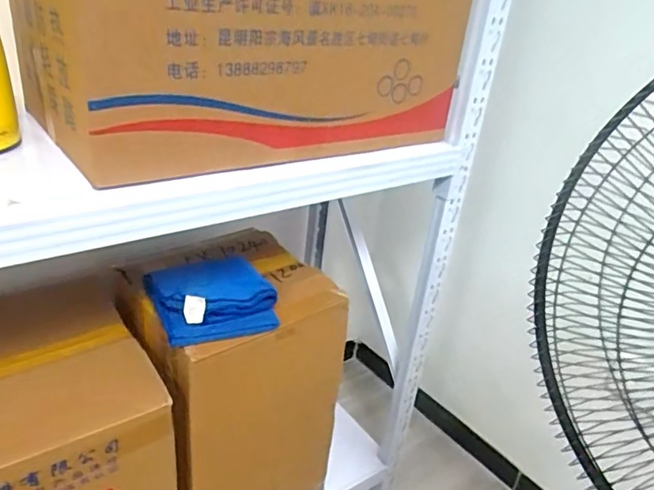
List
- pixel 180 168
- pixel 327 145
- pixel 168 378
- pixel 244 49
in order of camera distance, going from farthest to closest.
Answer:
1. pixel 168 378
2. pixel 327 145
3. pixel 180 168
4. pixel 244 49

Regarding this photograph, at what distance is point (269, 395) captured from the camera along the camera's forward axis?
38.45 inches

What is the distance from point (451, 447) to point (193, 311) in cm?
109.1

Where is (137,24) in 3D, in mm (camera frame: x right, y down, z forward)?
(-280, -326, 783)

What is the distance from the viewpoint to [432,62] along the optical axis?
836 mm

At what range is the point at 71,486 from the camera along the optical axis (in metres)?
0.731

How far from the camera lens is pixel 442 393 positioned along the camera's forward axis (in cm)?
163.4

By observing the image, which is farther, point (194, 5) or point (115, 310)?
point (115, 310)

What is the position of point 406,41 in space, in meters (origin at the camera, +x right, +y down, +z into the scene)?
(0.116, -0.298, 0.793)

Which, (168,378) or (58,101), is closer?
(58,101)

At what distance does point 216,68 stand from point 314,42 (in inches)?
5.46

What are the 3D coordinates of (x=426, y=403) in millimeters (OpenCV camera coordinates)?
(304, 486, 1663)

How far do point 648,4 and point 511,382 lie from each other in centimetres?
100.2

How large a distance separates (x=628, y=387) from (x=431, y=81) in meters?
0.513

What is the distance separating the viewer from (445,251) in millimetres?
1034

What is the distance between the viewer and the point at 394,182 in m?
0.850

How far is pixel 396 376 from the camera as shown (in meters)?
1.219

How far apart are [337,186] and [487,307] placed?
3.074ft

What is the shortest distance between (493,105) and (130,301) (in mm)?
1005

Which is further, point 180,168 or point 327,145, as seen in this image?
point 327,145

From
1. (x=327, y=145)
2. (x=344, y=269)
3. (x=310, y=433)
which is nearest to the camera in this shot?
(x=327, y=145)

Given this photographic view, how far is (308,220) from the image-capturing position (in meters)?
1.316

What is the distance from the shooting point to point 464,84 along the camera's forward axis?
87.9 cm
